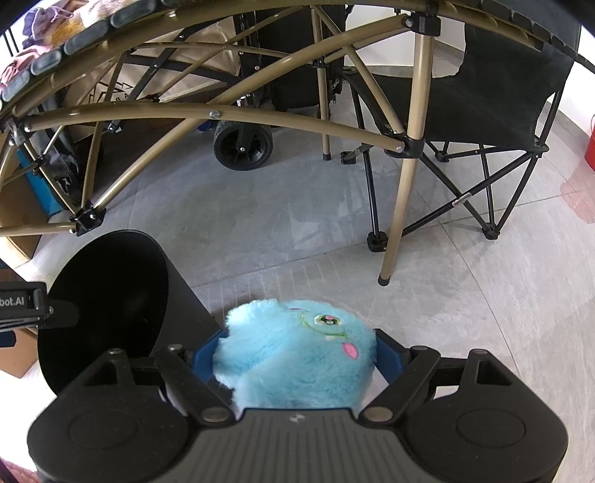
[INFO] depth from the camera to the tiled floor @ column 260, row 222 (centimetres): 63.4
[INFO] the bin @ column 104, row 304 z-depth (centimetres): 33.3
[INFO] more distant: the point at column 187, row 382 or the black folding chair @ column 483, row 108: black folding chair @ column 483, row 108
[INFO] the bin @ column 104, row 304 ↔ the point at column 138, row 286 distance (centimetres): 6.2
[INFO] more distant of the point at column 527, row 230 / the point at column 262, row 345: point at column 527, row 230
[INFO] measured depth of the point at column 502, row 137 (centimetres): 35.7
